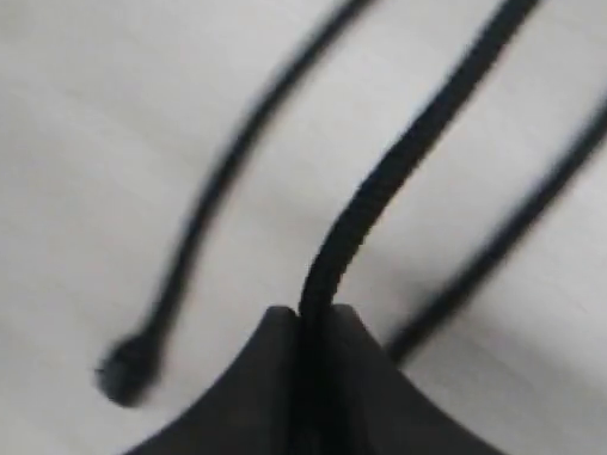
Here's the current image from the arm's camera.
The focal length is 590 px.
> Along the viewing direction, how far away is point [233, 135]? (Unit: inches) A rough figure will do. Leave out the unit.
8
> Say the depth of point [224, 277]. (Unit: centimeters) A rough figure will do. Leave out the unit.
20
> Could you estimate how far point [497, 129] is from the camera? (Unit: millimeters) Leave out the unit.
178
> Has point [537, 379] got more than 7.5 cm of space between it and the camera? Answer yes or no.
Yes.
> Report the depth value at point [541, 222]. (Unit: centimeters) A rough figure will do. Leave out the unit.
18
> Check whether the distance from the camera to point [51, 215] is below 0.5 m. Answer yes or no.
Yes.
